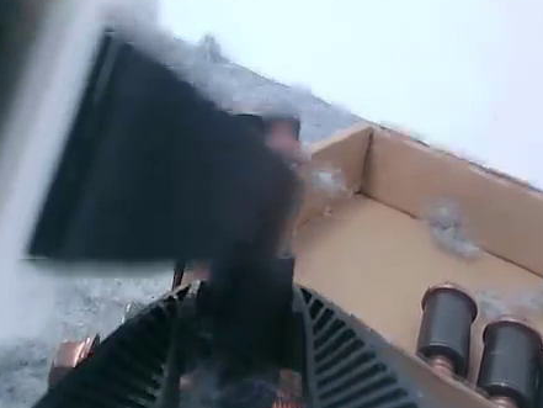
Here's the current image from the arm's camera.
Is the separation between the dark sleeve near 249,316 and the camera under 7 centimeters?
no

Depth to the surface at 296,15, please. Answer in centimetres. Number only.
45

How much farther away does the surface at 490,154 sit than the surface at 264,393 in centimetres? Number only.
29

